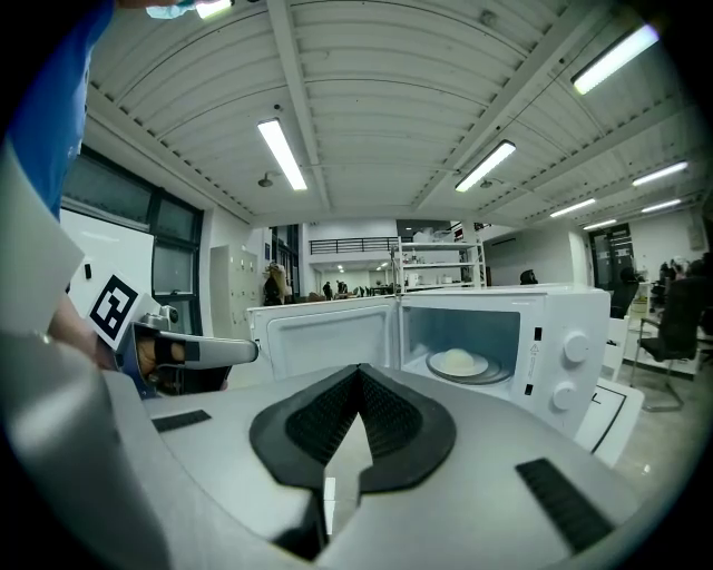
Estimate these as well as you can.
Question: Which is nearer to us in this shot, the spot at (334, 228) or the spot at (277, 193)? Reply in plain English.
Answer: Of the spot at (334, 228) and the spot at (277, 193), the one in front from the camera's view is the spot at (277, 193).

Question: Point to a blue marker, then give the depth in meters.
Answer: I can't answer that: there isn't a blue marker in the photo.

